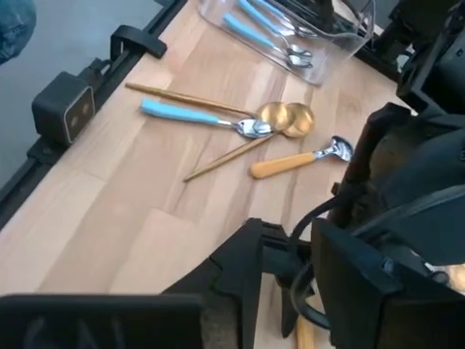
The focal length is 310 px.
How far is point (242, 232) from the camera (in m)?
0.091
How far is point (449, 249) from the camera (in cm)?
16.9
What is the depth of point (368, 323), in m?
0.064
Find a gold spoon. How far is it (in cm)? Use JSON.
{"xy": [299, 111], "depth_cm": 41.0}
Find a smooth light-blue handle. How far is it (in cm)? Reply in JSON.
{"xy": [164, 111], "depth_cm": 34.3}
